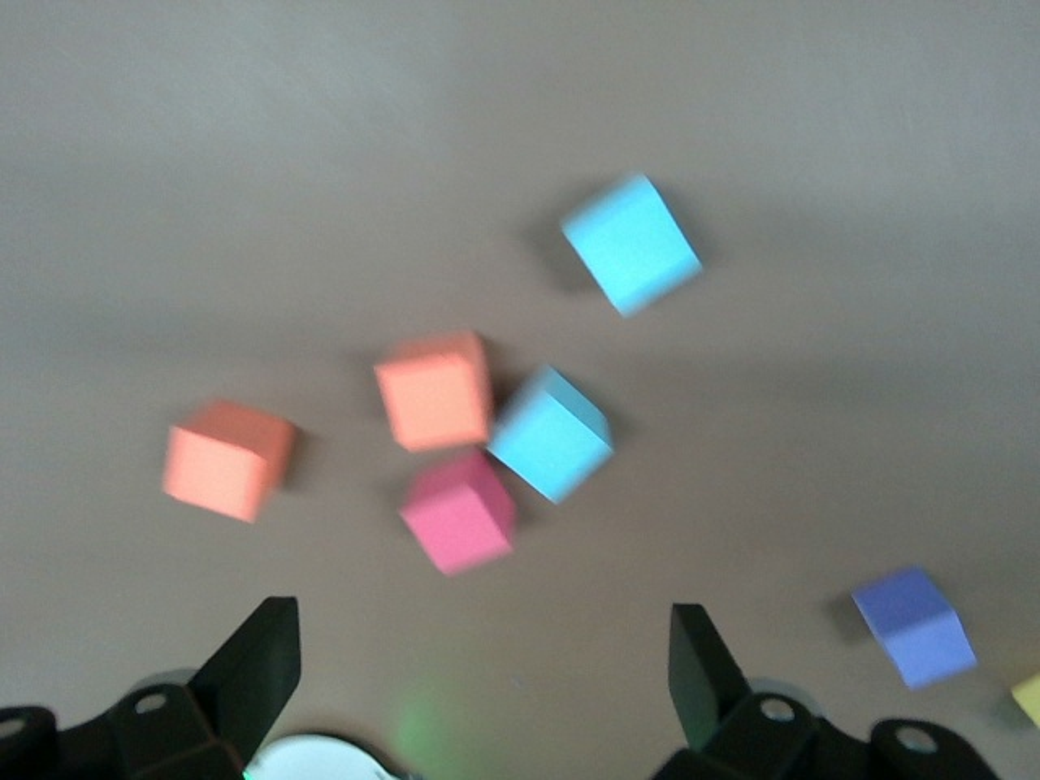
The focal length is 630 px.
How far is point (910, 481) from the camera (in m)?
0.515
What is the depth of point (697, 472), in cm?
51.6
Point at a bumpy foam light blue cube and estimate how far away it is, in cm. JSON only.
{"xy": [550, 437], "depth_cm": 44.1}
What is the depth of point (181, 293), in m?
0.469
